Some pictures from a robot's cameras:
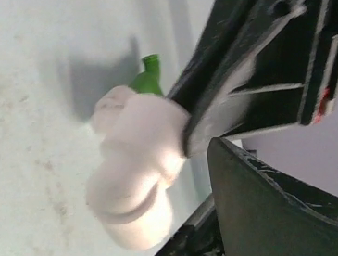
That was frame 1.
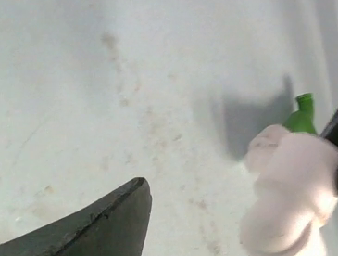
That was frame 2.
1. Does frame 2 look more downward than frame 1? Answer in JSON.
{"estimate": "no"}
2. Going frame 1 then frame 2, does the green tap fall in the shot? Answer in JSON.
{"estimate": "yes"}
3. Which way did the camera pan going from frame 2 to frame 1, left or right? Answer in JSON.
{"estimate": "right"}
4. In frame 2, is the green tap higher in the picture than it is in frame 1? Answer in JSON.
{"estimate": "no"}
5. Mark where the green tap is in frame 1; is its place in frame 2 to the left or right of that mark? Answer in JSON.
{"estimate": "right"}
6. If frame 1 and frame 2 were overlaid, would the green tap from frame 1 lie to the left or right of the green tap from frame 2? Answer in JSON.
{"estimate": "left"}
